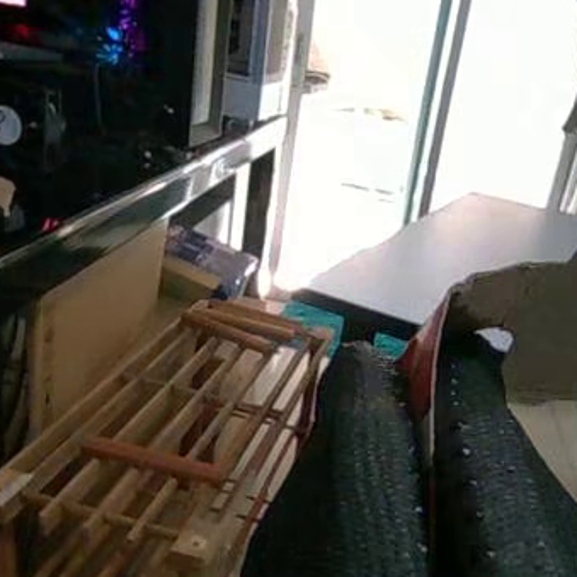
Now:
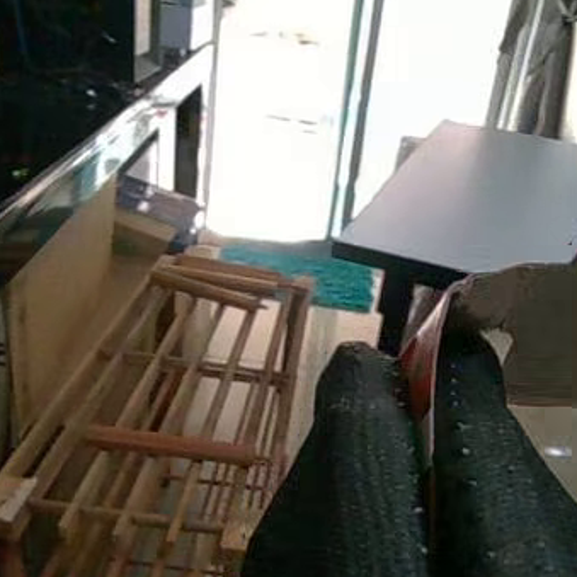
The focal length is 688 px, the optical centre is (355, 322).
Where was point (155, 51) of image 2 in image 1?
[215, 121]
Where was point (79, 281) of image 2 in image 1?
[114, 315]
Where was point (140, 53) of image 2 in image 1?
[197, 122]
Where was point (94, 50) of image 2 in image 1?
[155, 118]
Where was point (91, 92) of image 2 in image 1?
[147, 153]
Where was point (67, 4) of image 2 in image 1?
[136, 79]
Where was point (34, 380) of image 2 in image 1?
[54, 394]
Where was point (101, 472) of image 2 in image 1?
[92, 476]
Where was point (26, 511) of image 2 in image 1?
[18, 500]
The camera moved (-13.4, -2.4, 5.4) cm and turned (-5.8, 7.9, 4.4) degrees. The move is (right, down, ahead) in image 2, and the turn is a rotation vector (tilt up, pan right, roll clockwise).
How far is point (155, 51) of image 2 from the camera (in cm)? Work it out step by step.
In image 1: (215, 121)
Lens distortion: small
Corrected for the turn = (215, 121) rotated by (5.8, -7.9, -4.4) degrees = (86, 49)
Shift in x = 86 − 155 = -69 px
Pixels from centre = 86 − 355 = -269 px
Depth = (focal length × move right − pixels from centre × move ahead) / shift = (688 × (-13.4) − (-269) × 5.4) / (-69) = (-9219.2 − (-1452.6)) / (-69) = -7766.6 / (-69) = 112.6 cm
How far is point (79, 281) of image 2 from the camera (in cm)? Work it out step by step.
In image 1: (114, 315)
Lens distortion: small
Corrected for the turn = (114, 315) rotated by (5.8, -7.9, -4.4) degrees = (-3, 266)
Shift in x = -3 − 79 = -82 px
Pixels from centre = -3 − 355 = -358 px
Depth = (focal length × move right − pixels from centre × move ahead) / shift = (688 × (-13.4) − (-358) × 5.4) / (-82) = (-9219.2 − (-1933.2)) / (-82) = -7286 / (-82) = 88.9 cm
